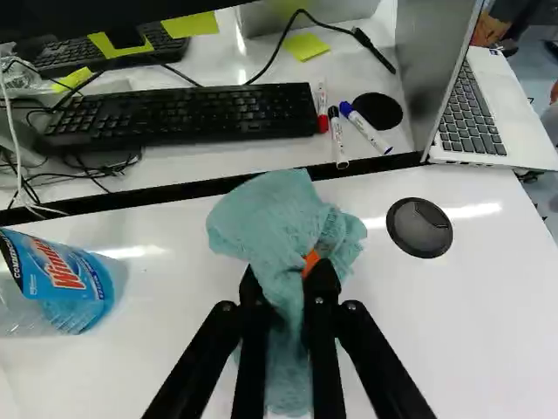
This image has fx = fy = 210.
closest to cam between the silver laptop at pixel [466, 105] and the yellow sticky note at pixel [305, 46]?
The silver laptop
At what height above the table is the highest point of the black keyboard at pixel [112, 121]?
3.9 centimeters
